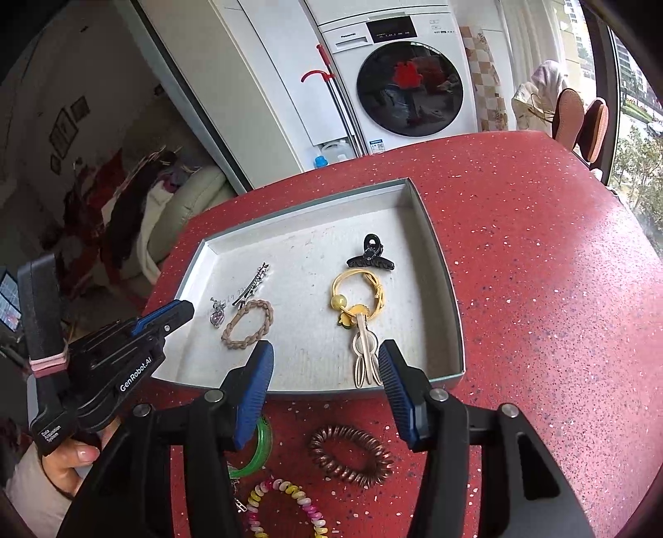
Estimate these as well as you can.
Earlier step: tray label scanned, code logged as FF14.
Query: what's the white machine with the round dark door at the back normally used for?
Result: Washing or drying laundry
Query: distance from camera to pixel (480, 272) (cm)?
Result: approx. 19.3 cm
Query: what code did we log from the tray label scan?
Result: FF14
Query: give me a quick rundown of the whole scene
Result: A shallow tray holding a few hair accessories and small jewelry pieces sits on a speckled red countertop, with more bands and bracelets in front of it. Black gripper jaws with blue pads reach in from the bottom, and a hand is holding another gripper at the left. A front-loading machine and a bright window are in the background.
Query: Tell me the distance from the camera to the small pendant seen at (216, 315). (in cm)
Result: approx. 26.7 cm
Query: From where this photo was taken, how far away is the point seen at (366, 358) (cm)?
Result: approx. 17.9 cm
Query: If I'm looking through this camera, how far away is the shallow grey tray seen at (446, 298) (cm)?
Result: approx. 16.9 cm
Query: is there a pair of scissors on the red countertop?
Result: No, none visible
